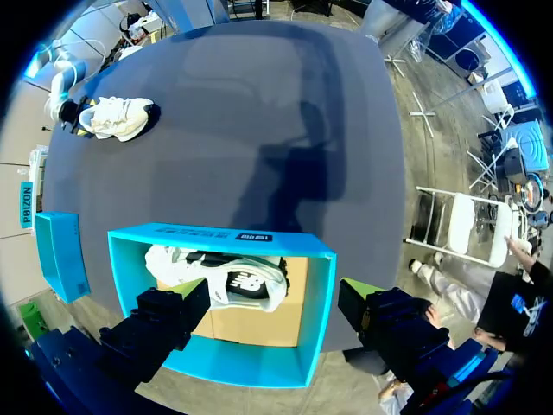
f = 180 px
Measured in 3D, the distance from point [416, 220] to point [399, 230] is 118.1 cm.
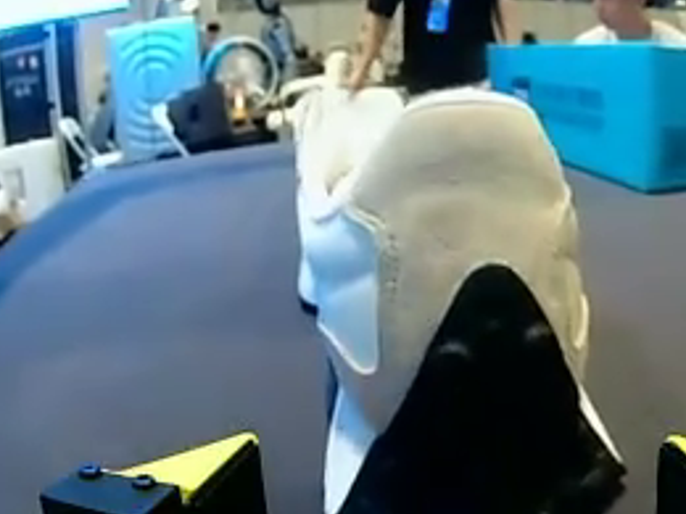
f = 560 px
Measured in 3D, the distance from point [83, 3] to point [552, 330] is 198.9 cm.
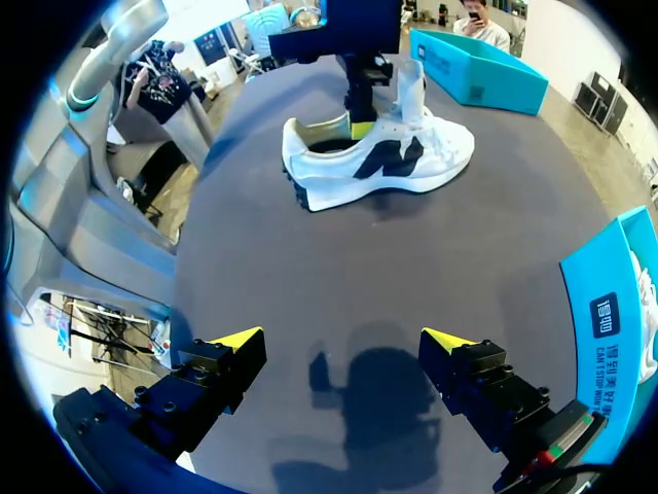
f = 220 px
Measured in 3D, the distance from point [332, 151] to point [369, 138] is 7.7 cm.
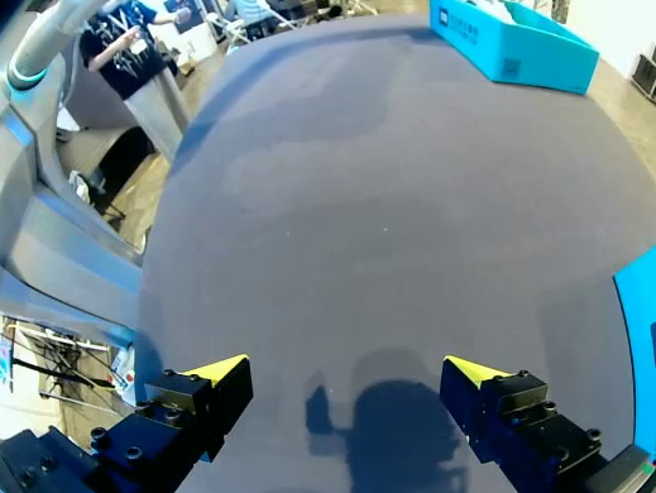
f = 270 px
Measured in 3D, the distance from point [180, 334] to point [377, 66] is 57.6 cm.
